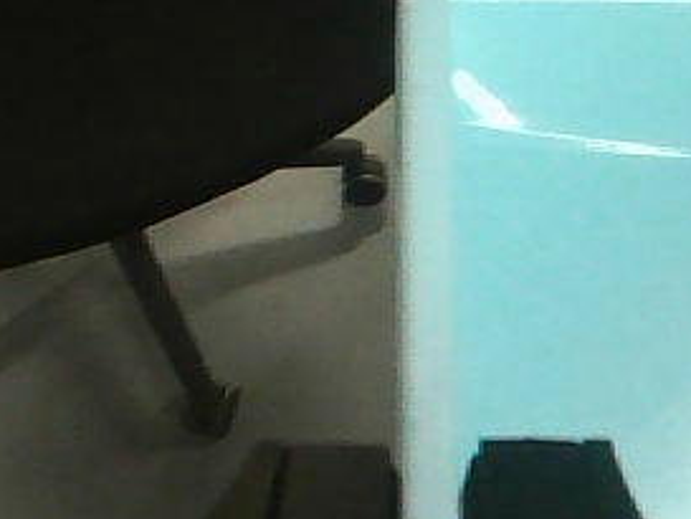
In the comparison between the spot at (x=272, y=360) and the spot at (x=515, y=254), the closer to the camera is the spot at (x=515, y=254).
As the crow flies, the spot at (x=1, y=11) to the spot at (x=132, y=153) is 18.6 cm.
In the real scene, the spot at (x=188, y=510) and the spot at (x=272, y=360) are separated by 19.1 cm, point to point.
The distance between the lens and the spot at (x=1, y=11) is 107.0 cm.
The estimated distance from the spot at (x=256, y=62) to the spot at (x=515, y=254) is 86.3 cm.
